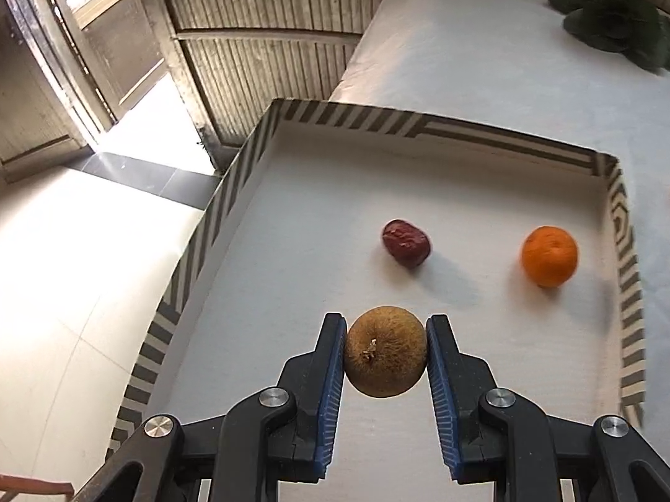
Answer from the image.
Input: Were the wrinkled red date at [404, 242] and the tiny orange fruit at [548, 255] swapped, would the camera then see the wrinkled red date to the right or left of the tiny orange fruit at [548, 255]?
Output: right
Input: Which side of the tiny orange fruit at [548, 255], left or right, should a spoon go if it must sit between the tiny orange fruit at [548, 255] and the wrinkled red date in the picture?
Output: left
